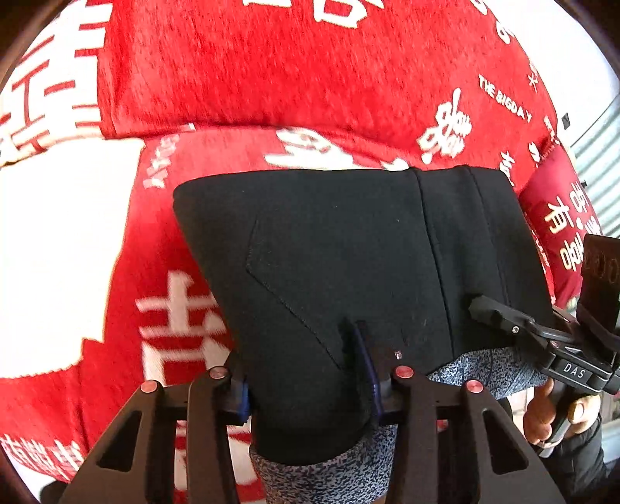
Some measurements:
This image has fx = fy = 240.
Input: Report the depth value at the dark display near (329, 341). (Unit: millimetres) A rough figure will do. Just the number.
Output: not in view
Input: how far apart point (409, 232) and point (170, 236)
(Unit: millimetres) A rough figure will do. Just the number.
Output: 216
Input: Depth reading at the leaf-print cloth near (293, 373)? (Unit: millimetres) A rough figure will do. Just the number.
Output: leaf-print cloth not visible
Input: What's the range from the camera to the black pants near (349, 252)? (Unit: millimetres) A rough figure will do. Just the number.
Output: 135
